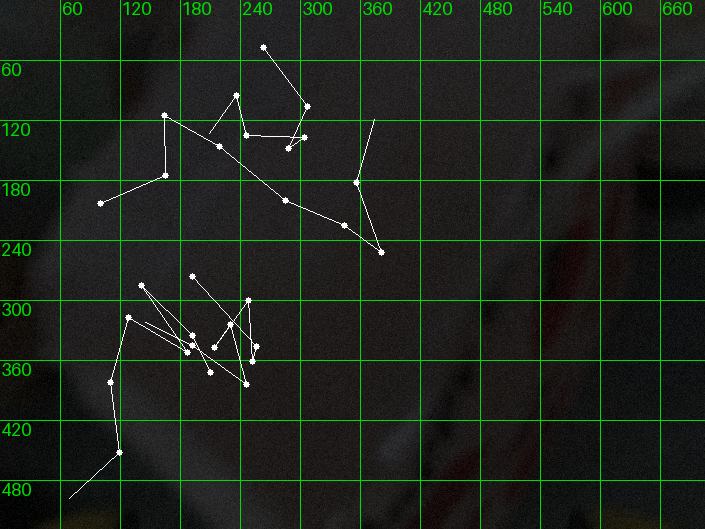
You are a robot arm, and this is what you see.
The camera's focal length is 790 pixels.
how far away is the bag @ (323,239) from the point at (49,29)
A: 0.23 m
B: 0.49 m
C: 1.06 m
A: 0.23 m
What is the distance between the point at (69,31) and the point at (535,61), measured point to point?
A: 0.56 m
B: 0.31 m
B: 0.31 m
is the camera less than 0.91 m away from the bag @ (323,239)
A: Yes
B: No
A: Yes
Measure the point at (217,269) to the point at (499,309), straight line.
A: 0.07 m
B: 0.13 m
B: 0.13 m
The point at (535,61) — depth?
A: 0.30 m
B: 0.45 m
A: 0.30 m
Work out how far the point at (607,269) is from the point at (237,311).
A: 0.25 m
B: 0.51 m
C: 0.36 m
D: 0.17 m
D: 0.17 m
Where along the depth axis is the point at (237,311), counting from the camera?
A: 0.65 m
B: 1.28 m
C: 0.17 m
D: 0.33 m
D: 0.33 m
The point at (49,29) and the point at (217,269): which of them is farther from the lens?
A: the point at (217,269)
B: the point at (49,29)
B: the point at (49,29)
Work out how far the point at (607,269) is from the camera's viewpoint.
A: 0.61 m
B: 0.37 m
B: 0.37 m
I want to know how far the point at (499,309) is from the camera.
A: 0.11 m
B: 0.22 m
B: 0.22 m
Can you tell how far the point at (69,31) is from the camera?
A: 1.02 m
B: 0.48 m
B: 0.48 m
